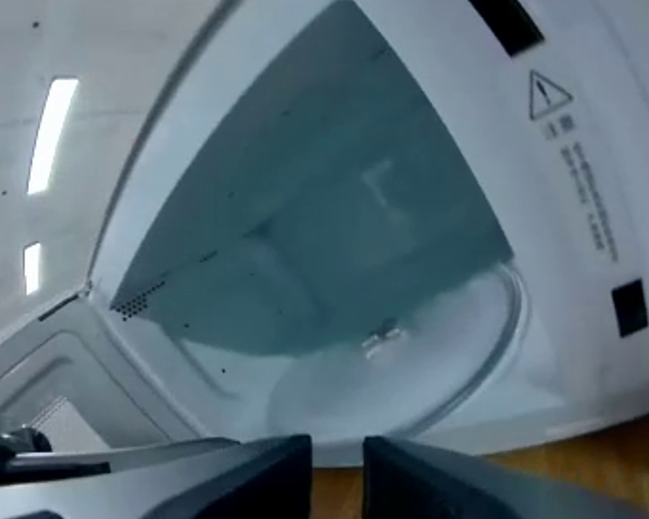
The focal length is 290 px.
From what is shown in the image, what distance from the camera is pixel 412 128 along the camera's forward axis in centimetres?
28.8

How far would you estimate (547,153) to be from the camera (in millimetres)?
67

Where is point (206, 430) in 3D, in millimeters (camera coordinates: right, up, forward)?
(-112, -155, 227)

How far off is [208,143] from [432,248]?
11.35 inches

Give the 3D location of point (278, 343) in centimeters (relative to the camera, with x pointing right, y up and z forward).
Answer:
(-5.9, -10.6, 35.5)

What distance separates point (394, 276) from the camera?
0.37 meters

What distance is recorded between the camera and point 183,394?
0.768ft

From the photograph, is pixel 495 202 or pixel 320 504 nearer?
pixel 495 202

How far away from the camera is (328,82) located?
132mm

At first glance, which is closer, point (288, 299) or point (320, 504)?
point (320, 504)

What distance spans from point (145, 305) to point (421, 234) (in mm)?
307

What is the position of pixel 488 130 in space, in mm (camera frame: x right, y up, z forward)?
(46, 38, 73)

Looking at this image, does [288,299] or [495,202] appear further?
[288,299]

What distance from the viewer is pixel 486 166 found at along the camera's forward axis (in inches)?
3.03

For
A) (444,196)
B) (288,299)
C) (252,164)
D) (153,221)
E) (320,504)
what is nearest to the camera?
(153,221)

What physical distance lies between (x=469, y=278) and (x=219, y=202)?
245 millimetres

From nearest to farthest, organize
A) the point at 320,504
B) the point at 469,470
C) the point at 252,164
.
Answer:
1. the point at 469,470
2. the point at 320,504
3. the point at 252,164

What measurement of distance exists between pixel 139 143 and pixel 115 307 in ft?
0.54

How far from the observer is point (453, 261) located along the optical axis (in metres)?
0.32

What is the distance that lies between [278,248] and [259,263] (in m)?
0.04

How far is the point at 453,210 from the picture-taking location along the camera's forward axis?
310 mm

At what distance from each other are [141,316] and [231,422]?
13.2cm

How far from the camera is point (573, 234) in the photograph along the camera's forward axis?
71mm
